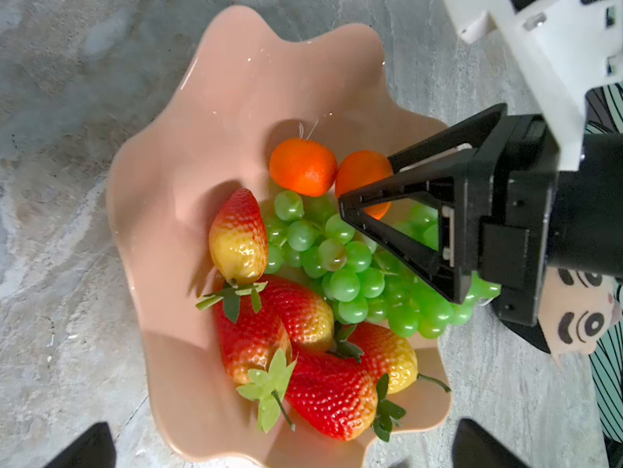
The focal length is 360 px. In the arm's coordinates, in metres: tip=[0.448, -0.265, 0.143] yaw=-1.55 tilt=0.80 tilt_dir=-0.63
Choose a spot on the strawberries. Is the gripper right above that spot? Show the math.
Strawberries: at (323, 395)
Where the gripper would land: (186, 369)
Offset right in the image ≈ 0.076 m
Offset up in the image ≈ -0.021 m
Image right, in the arm's axes = (cos(yaw), sin(yaw)) = (cos(-1.55), sin(-1.55)) = (0.021, -1.000)
Image up, in the arm's axes = (-sin(yaw), cos(yaw)) = (1.000, 0.021)
Move = offset right × image right + offset up × image up = 0.076 × (0.021, -1.000) + (-0.021) × (1.000, 0.021) = (-0.019, -0.076) m
Target = tip + move = (0.448, -0.265) + (-0.019, -0.076) = (0.429, -0.341) m
Length of the move = √((-0.019)² + (-0.076)²) = 0.078 m
Lined up (within 0.02 m)? 0.078 ≥ 0.02, so no
